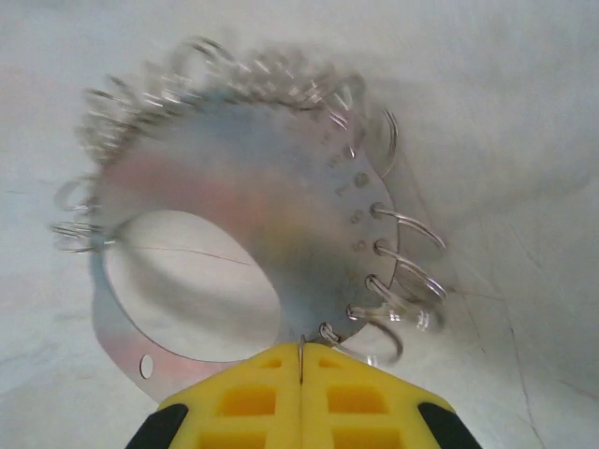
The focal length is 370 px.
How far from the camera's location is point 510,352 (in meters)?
0.105

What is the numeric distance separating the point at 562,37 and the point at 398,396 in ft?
0.338

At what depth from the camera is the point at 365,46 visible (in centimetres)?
12.6

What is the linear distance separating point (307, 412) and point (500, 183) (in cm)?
8.5

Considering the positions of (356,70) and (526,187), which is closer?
(526,187)

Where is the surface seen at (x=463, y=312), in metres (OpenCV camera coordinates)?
(0.051, 0.027, 0.112)

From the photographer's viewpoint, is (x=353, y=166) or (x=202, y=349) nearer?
(x=353, y=166)

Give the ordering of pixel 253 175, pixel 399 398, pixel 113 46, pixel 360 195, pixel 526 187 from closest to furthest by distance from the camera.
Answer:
pixel 399 398, pixel 526 187, pixel 360 195, pixel 253 175, pixel 113 46

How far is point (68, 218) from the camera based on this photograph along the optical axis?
21.8 centimetres

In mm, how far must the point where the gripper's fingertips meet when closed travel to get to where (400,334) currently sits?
43

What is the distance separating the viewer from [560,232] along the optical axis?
9.9cm

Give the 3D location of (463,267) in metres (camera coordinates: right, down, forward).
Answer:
(0.051, 0.013, 0.112)

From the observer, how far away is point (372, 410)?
0.071 meters

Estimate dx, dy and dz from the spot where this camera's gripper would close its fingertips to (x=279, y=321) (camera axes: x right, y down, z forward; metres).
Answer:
(-0.008, 0.002, 0.051)

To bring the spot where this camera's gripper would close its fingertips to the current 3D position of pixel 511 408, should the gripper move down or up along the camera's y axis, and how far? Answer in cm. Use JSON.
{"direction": "down", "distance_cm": 1.8}

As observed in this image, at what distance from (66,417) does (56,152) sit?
0.532 feet

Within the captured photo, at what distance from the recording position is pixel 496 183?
0.351 feet

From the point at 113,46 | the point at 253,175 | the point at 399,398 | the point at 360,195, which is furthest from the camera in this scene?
the point at 113,46

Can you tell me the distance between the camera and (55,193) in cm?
22.5

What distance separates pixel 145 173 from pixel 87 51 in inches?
3.54

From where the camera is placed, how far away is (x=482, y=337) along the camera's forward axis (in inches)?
4.29

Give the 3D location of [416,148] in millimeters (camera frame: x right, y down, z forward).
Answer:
(39, -25, 118)

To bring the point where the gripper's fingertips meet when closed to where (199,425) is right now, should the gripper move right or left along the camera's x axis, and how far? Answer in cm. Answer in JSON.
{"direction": "left", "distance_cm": 1.7}

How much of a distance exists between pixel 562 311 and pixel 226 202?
121 mm

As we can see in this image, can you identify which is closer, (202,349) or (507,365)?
(507,365)

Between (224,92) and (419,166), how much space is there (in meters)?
0.088

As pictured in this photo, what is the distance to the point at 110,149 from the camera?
0.635 ft
